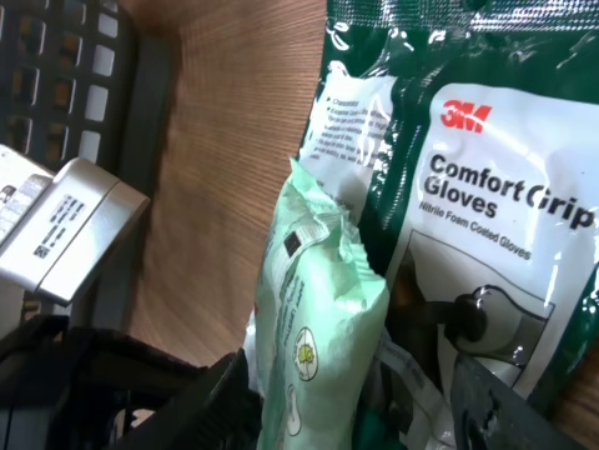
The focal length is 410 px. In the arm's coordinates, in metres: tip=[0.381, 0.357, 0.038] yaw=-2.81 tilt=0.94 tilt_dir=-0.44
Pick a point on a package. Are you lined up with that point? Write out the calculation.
Package: pixel (321, 291)
Going straight down, the gripper lands at: (360, 370)
Offset right in the picture ~ -0.010 m
Offset up in the picture ~ 0.018 m
Picture right, in the arm's axes = (cos(yaw), sin(yaw)) = (cos(-2.81), sin(-2.81)) = (-0.946, -0.326)
Picture up, in the arm's axes = (-sin(yaw), cos(yaw)) = (0.326, -0.946)
Move = offset right * picture right + offset up * picture up = -0.010 * (-0.946, -0.326) + 0.018 * (0.326, -0.946) = (0.015, -0.014) m
Goal = tip + move = (0.381, 0.357) + (0.015, -0.014) = (0.396, 0.343) m
Distance to move = sqrt(0.015**2 + (-0.014)**2) = 0.021 m
Lined up (within 0.02 m)? 0.021 >= 0.02, so no
